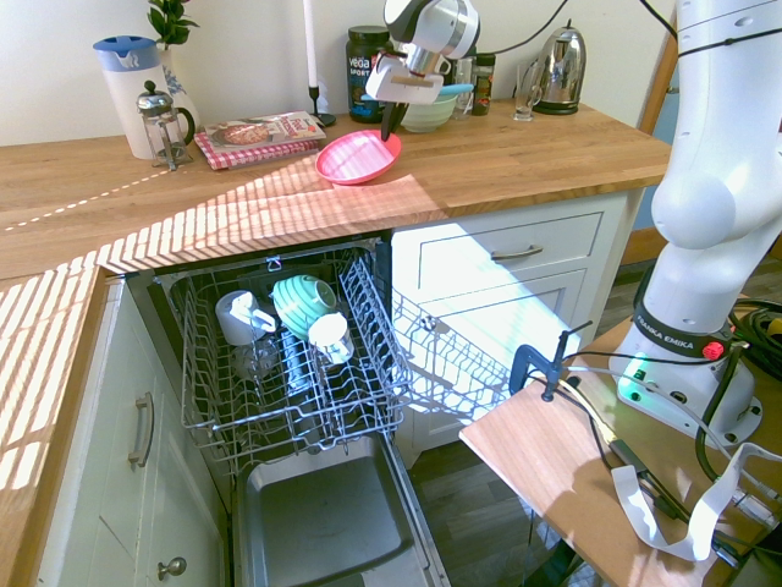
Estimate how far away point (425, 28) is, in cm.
83.6
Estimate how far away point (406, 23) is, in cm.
82.0
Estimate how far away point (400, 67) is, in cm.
96.8
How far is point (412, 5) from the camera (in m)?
0.796
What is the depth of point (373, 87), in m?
0.969
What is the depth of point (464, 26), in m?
0.856
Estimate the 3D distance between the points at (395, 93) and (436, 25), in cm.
19.0
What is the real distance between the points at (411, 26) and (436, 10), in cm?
5.2
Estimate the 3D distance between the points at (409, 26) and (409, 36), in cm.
2.0
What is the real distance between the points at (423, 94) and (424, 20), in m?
0.246
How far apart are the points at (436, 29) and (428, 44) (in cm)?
3.1
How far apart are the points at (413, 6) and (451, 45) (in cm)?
11.0
